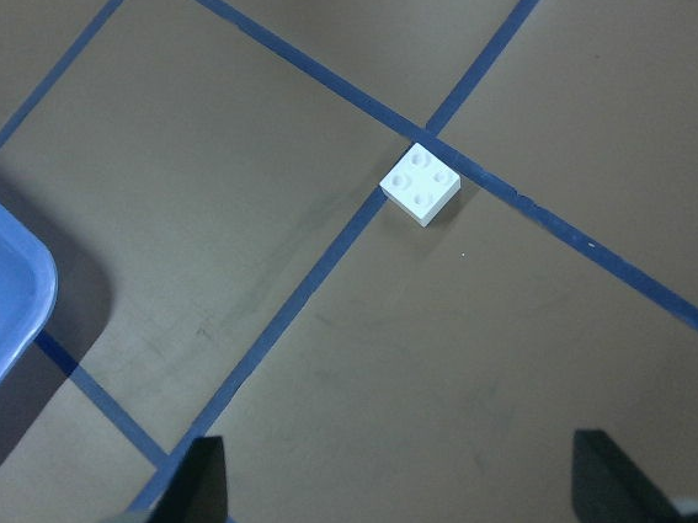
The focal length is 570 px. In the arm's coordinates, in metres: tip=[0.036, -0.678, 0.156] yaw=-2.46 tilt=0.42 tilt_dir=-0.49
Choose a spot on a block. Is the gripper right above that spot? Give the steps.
Block: pixel (420, 185)
Where the gripper would land: (429, 429)
Error right in the picture ≈ 0.003 m
Error up in the picture ≈ 0.128 m
Picture right, in the arm's axes = (cos(yaw), sin(yaw)) = (cos(-2.46), sin(-2.46)) = (-0.777, -0.630)
Picture up, in the arm's axes = (-sin(yaw), cos(yaw)) = (0.630, -0.777)
Move = error right × picture right + error up × picture up = 0.003 × (-0.777, -0.630) + 0.128 × (0.630, -0.777) = (0.078, -0.101) m
Goal = tip + move = (0.036, -0.678) + (0.078, -0.101) = (0.114, -0.779) m
Distance to move = √(0.078² + (-0.101)²) = 0.128 m
Lined up (within 0.02 m)? 0.128 ≥ 0.02, so no
